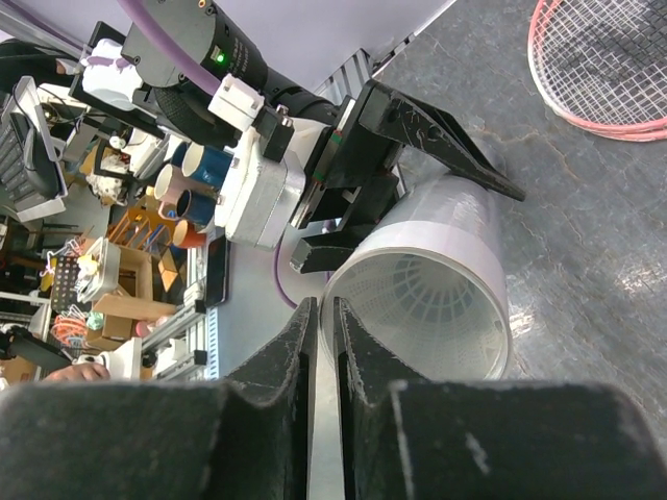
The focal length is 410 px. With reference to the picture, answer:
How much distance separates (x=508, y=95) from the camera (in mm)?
491

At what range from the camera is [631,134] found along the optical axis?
37.9 cm

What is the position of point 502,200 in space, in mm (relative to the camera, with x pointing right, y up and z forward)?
(195, 58, 462)

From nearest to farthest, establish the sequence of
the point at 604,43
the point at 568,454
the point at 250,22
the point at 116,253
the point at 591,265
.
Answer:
the point at 568,454
the point at 591,265
the point at 604,43
the point at 250,22
the point at 116,253

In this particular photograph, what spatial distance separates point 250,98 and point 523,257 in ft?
1.18

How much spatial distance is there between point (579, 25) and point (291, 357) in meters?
0.52

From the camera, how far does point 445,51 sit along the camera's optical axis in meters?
0.58

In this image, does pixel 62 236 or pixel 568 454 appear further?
pixel 62 236

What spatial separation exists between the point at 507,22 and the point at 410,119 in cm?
41.7

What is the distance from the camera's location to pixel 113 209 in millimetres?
4276

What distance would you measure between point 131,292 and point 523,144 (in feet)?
9.67

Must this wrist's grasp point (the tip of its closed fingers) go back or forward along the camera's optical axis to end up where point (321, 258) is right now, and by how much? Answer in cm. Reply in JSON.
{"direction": "forward", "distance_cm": 10.0}

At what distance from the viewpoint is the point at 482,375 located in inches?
6.12

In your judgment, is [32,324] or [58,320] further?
[32,324]

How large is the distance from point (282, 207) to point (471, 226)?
0.272ft

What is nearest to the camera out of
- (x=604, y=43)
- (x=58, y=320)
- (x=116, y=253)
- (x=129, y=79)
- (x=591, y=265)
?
(x=129, y=79)

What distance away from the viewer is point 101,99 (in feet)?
1.52

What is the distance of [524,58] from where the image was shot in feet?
1.60

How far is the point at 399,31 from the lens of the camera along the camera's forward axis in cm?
70.8

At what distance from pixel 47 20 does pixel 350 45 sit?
0.48 m

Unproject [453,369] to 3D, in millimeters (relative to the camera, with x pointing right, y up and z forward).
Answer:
(49, -47, 162)

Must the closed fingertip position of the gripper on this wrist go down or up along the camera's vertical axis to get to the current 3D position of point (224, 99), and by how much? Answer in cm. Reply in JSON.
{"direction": "up", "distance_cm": 8.3}

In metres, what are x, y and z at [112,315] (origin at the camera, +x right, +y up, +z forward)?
(-1.420, -0.415, 2.618)

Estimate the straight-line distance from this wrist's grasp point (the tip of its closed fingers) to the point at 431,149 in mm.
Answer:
132

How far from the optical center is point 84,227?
13.864 ft

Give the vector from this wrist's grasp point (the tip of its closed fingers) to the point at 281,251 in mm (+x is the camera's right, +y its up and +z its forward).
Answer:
(-85, 20, 571)
